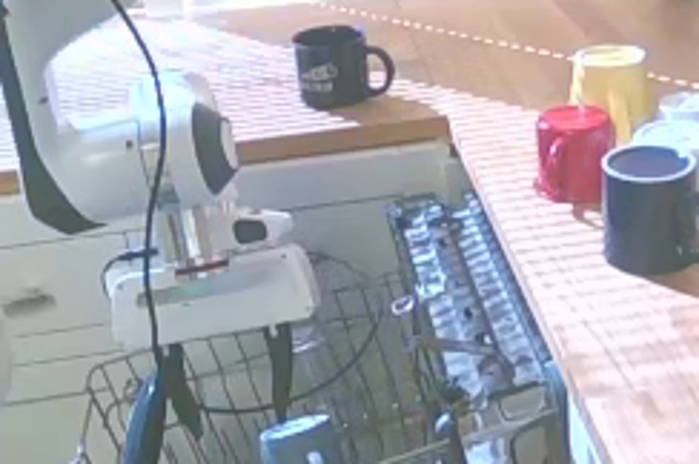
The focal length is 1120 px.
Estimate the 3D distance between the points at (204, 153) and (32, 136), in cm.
13.9
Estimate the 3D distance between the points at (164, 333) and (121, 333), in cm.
4.2
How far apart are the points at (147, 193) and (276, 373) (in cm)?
23.1
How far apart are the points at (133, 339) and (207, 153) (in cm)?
23.4
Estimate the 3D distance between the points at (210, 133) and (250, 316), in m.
0.20
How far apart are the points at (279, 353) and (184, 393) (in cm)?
10.2
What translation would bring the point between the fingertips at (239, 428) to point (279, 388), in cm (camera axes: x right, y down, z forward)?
4.2, -4.2, -1.4
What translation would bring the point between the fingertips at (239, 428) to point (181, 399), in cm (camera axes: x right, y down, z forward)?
-5.4, -3.0, -0.9
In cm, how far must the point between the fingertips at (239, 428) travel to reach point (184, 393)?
6.3
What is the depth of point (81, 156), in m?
0.96
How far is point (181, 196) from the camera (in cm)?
98.5
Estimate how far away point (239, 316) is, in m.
1.08
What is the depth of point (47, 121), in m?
0.92
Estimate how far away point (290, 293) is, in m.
1.08
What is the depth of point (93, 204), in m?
0.97
